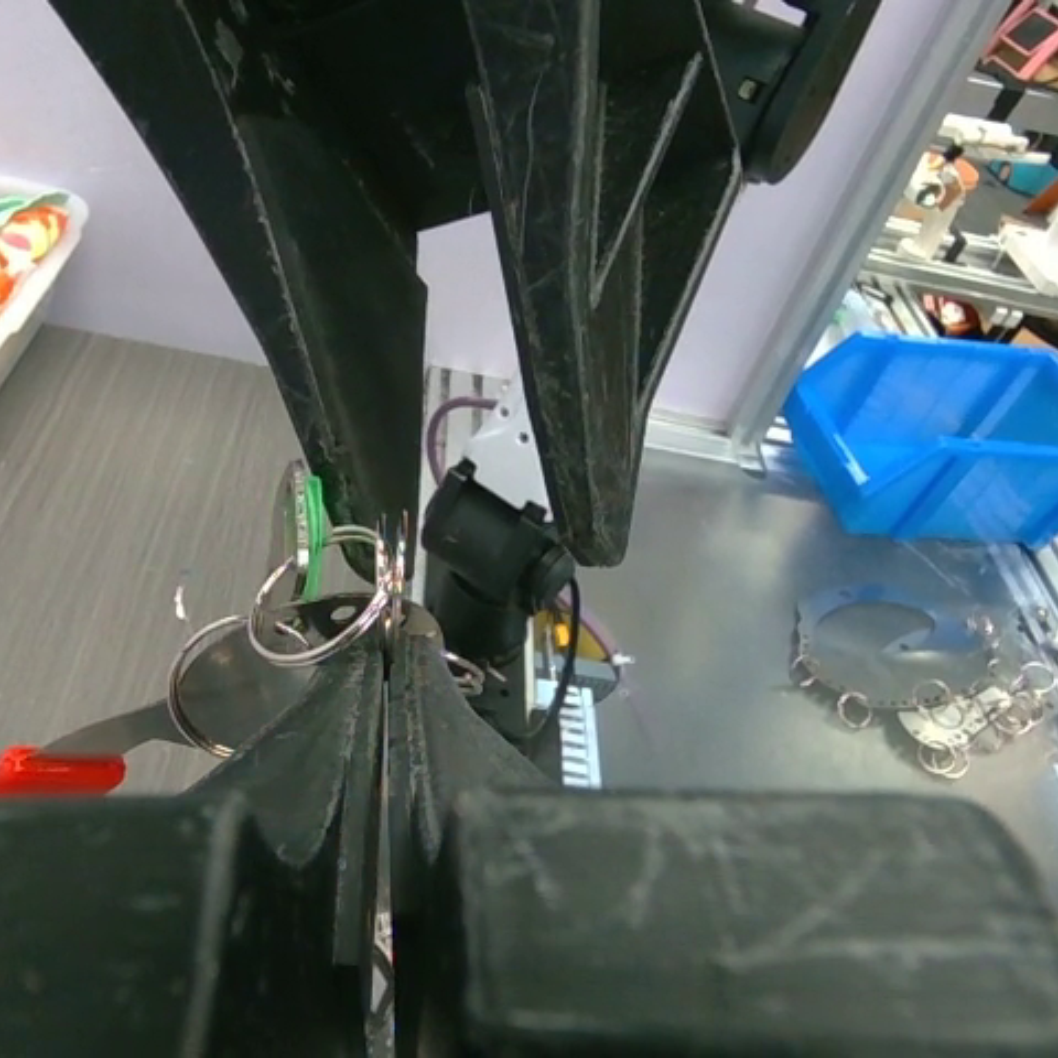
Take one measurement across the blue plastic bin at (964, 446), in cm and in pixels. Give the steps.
True size: about 18.0 cm
Edge pixels: (964, 537), (974, 341)
Size in the image = sqrt((974 - 964)^2 + (537 - 341)^2) = 196 px
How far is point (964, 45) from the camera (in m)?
0.624
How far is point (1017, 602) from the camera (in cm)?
78.2
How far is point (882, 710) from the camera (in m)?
0.669
